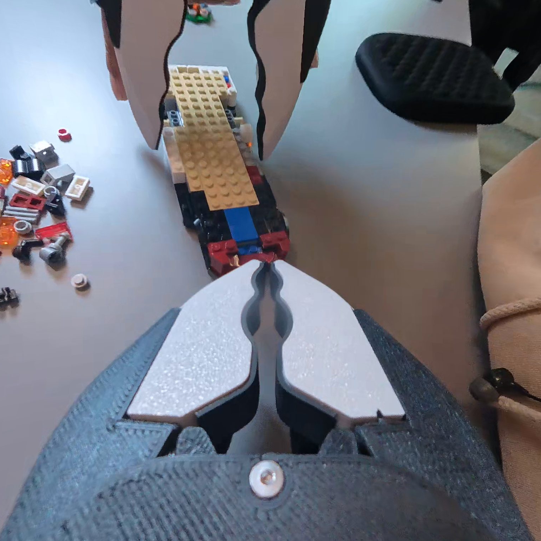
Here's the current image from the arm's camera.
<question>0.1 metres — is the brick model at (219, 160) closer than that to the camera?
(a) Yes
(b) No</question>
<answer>(b)</answer>
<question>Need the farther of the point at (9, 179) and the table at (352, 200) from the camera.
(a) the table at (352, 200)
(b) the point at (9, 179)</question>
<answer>(a)</answer>
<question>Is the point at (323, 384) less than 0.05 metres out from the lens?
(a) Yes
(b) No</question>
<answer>(b)</answer>
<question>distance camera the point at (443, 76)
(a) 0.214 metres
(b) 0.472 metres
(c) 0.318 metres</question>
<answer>(c)</answer>
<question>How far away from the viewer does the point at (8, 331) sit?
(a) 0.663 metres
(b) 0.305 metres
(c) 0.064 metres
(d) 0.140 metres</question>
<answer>(d)</answer>
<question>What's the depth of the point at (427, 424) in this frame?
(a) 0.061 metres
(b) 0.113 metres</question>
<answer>(a)</answer>
